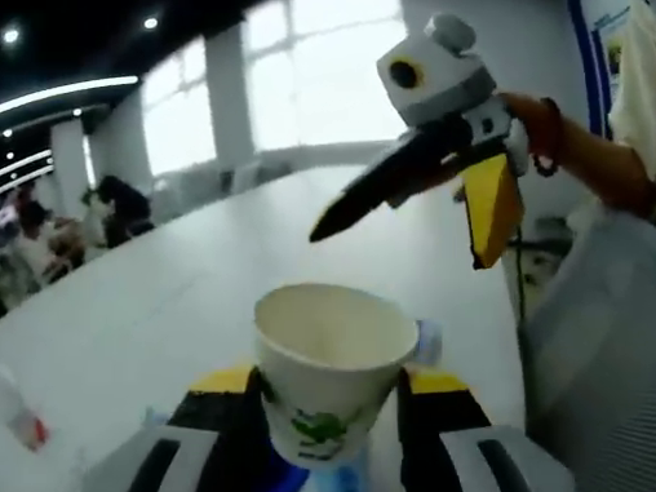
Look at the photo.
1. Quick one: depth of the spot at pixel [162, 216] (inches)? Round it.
The camera sees the spot at pixel [162, 216] at a depth of 91 inches.
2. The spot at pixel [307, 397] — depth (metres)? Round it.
The camera is separated from the spot at pixel [307, 397] by 0.08 metres.
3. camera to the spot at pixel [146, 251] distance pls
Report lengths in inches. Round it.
From the viewpoint of this photo, the spot at pixel [146, 251] is 29 inches away.
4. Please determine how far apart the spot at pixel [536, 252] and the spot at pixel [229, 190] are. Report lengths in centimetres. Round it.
The 3D distance between the spot at pixel [536, 252] and the spot at pixel [229, 190] comes to 281 centimetres.
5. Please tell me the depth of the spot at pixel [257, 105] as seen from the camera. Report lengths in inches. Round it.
The range from the camera to the spot at pixel [257, 105] is 99 inches.
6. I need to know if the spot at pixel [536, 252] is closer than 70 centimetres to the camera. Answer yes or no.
No.
